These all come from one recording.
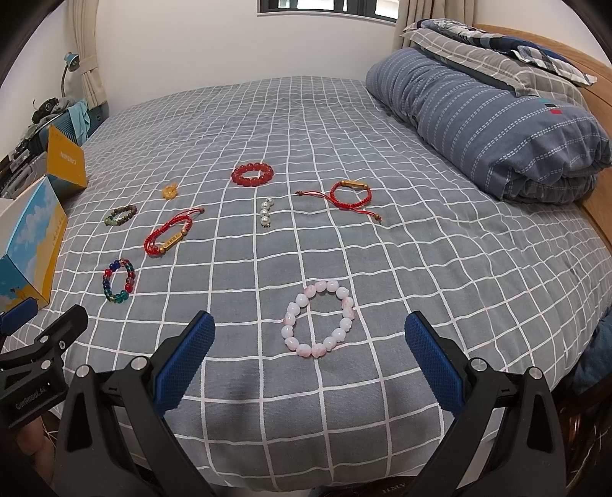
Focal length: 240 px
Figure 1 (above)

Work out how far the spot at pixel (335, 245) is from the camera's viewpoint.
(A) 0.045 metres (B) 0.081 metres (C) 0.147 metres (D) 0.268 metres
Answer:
(D)
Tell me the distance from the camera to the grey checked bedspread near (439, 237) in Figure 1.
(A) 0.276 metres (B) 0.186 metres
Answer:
(A)
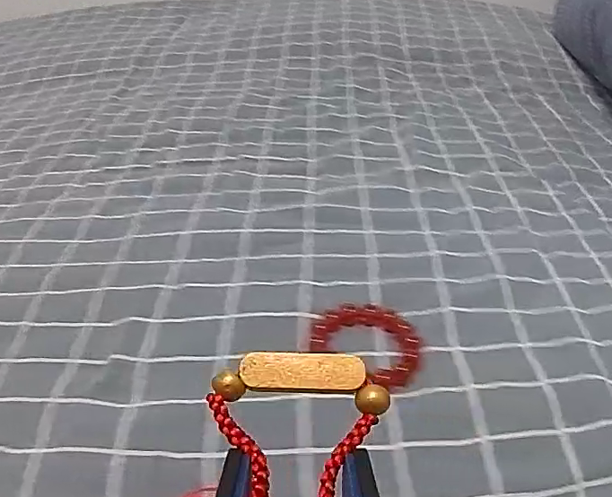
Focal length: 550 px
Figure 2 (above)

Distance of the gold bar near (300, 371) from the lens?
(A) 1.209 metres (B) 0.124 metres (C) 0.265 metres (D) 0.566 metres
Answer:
(B)
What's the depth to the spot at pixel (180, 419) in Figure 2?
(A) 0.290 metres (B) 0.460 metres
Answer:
(A)
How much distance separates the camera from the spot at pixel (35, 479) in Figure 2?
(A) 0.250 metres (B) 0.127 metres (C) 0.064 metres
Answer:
(A)
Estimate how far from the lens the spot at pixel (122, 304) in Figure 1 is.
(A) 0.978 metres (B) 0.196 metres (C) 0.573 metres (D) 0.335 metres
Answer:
(B)
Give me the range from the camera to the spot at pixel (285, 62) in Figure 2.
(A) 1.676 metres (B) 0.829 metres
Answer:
(B)
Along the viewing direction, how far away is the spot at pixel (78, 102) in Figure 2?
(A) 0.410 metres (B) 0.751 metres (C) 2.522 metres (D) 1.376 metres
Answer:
(B)
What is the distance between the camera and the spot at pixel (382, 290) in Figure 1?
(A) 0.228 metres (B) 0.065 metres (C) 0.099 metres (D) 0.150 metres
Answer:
(A)
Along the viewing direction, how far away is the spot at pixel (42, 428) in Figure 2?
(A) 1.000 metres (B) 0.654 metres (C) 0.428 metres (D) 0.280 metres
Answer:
(D)
